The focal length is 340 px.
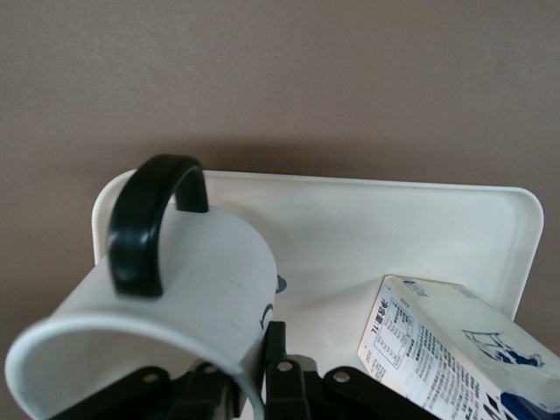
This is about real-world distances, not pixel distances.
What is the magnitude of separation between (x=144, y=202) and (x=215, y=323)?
0.05 m

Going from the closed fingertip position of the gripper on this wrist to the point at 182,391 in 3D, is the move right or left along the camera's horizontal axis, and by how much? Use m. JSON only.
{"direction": "left", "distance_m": 0.022}

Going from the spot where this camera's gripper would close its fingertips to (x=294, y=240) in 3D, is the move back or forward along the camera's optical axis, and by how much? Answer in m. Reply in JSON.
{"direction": "forward", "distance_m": 0.065}

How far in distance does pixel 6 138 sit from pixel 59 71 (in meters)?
0.05

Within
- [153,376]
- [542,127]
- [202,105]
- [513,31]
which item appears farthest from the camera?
[542,127]

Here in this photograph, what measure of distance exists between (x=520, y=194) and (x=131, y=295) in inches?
10.70

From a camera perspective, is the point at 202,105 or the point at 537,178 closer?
the point at 202,105

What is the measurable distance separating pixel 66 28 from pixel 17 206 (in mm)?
102

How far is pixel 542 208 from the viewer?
263mm

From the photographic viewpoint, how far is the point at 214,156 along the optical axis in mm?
205

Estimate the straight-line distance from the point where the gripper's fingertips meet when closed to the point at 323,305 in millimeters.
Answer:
94

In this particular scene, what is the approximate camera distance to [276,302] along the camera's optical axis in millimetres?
241

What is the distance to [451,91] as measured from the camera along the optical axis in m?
0.22

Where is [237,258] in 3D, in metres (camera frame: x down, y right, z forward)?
(0.019, -0.019, 0.141)

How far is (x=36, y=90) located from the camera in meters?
0.18

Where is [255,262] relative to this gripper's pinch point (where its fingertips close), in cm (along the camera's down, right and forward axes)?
(-4.1, -0.1, -1.6)

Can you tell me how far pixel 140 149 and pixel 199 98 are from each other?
0.149ft

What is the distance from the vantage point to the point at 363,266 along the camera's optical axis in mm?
245

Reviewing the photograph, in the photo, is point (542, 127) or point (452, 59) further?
point (542, 127)

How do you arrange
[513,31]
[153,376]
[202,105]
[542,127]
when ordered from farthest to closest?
[542,127], [513,31], [202,105], [153,376]

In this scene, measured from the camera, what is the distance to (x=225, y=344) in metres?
0.11

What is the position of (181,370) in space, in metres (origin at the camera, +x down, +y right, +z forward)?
(0.082, -0.053, 0.176)

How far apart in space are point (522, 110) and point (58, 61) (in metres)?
0.29

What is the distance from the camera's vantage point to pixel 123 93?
0.19m

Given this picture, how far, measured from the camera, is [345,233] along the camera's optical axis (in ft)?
0.77

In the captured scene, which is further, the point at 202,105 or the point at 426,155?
the point at 426,155

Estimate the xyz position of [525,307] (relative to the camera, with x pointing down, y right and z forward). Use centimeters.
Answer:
(8.1, 21.0, 29.1)
